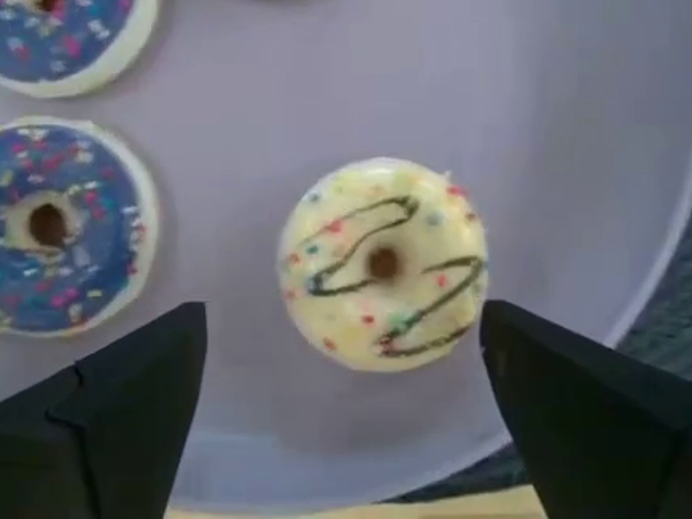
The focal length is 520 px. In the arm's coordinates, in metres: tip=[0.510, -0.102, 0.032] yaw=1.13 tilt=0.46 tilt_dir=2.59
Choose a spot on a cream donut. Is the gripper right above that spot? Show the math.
Cream donut: at (385, 261)
Where the gripper would land: (347, 327)
Gap right in the image ~ 0.007 m
Gap up in the image ~ 0.015 m
Image right, in the arm's axes = (cos(yaw), sin(yaw)) = (cos(1.13), sin(1.13)) = (0.427, 0.904)
Image up, in the arm's axes = (-sin(yaw), cos(yaw)) = (-0.904, 0.427)
Move = gap right * image right + gap up * image up = 0.007 * (0.427, 0.904) + 0.015 * (-0.904, 0.427) = (-0.011, 0.013) m
Target = tip + move = (0.510, -0.102) + (-0.011, 0.013) = (0.499, -0.089) m
Length of the move = sqrt((-0.011)**2 + 0.013**2) = 0.017 m
Lined up (within 0.02 m)? 0.017 < 0.02, so yes
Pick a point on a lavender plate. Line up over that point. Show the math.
Lavender plate: at (584, 185)
Where the gripper would land: (347, 327)
Gap right in the image ~ 0.057 m
Gap up in the image ~ 0.032 m
Image right, in the arm's axes = (cos(yaw), sin(yaw)) = (cos(1.13), sin(1.13)) = (0.427, 0.904)
Image up, in the arm's axes = (-sin(yaw), cos(yaw)) = (-0.904, 0.427)
Move = gap right * image right + gap up * image up = 0.057 * (0.427, 0.904) + 0.032 * (-0.904, 0.427) = (-0.005, 0.065) m
Target = tip + move = (0.510, -0.102) + (-0.005, 0.065) = (0.505, -0.037) m
Length of the move = sqrt((-0.005)**2 + 0.065**2) = 0.065 m
Lined up already (within 0.02 m)? 0.065 >= 0.02, so no
